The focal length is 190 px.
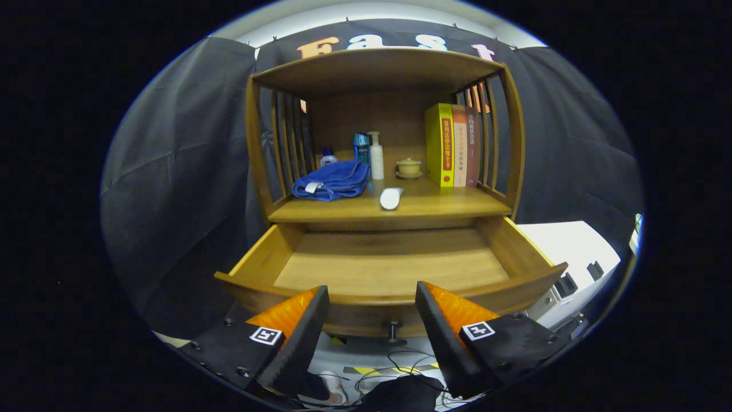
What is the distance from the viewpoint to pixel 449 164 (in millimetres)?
498

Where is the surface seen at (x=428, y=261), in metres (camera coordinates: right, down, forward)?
(0.129, 0.125, 0.398)

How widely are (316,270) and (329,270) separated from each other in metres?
0.031

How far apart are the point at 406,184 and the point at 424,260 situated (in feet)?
0.905

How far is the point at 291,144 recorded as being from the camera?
508 millimetres

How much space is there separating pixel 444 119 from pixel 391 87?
0.861 ft

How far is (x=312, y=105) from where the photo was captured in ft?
1.929

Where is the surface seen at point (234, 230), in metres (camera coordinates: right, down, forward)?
(-0.651, 0.091, 0.717)

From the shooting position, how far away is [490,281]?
308 millimetres

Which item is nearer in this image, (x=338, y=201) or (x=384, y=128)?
(x=338, y=201)

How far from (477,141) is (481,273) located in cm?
41.9

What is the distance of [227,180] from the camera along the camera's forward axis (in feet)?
2.230

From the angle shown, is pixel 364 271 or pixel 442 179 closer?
pixel 364 271

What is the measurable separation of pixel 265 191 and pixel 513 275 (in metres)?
0.594

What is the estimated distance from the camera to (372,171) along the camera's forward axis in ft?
2.119

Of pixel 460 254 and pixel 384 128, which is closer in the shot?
pixel 460 254

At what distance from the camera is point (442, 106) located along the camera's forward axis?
0.424 metres

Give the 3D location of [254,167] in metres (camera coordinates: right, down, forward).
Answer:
(-0.254, -0.115, 0.339)

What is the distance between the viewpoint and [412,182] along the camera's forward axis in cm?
59.0

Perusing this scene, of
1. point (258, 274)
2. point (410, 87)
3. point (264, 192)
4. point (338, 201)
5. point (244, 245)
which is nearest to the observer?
point (258, 274)

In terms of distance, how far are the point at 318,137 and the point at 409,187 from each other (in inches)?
16.39

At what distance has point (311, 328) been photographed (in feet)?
0.292

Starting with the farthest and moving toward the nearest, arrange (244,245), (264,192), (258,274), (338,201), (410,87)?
(244,245)
(410,87)
(338,201)
(264,192)
(258,274)
